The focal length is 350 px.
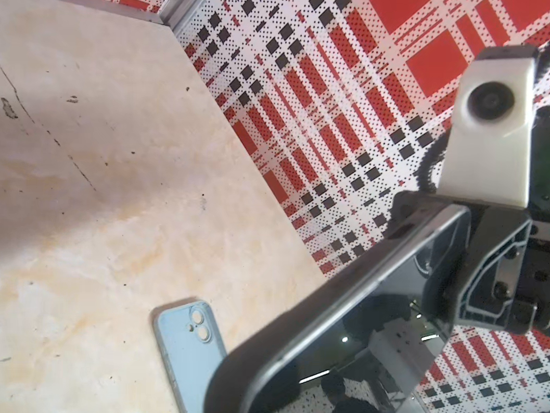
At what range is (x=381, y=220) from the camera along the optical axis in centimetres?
68.1

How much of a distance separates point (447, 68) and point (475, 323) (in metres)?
0.50

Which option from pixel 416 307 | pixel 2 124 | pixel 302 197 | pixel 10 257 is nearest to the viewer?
pixel 416 307

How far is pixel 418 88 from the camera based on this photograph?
0.60 meters

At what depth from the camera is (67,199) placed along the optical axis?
33.8 centimetres

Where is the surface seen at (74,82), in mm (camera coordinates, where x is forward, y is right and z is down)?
(421, -235, -134)

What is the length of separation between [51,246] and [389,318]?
0.974 ft

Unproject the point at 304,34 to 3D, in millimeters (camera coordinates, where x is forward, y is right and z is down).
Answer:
(649, 52, -282)

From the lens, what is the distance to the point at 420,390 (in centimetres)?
73.9

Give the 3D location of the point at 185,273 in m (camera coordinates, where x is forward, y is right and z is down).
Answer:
(0.406, -0.105, 0.075)

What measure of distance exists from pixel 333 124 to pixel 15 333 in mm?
564

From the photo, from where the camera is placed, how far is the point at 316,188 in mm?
714

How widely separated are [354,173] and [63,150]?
1.590ft

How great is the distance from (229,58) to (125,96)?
28.7cm

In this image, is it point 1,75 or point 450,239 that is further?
point 1,75

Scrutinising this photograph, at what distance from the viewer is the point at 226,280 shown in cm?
45.4

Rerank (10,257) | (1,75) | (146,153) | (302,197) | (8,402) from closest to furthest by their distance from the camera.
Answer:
(8,402)
(10,257)
(1,75)
(146,153)
(302,197)

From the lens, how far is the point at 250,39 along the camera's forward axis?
0.69 m

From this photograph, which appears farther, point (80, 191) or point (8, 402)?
point (80, 191)

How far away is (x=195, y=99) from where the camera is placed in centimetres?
61.7

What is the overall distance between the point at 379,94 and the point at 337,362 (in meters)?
0.59

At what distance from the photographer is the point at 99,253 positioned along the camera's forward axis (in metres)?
0.33

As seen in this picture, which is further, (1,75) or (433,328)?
(1,75)
